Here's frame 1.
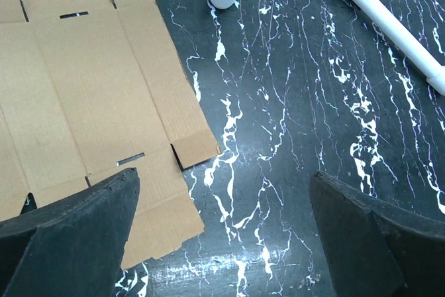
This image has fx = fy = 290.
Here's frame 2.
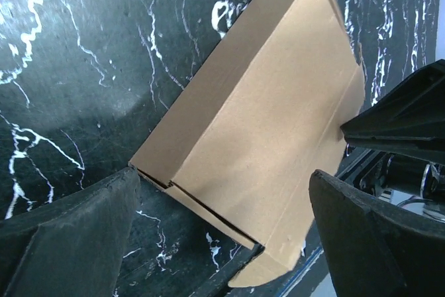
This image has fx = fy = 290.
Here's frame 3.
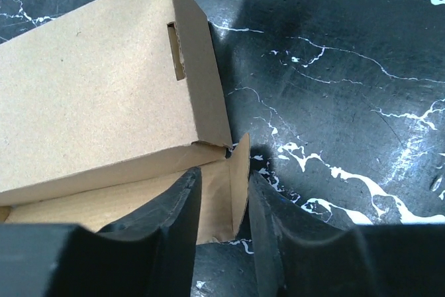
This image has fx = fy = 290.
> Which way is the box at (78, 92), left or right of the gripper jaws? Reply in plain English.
The lateral correction needed for the box at (78, 92) is to the left.
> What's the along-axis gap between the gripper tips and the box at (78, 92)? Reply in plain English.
The box at (78, 92) lies ahead of the gripper tips, along the gripper axis, by 3.4 cm.
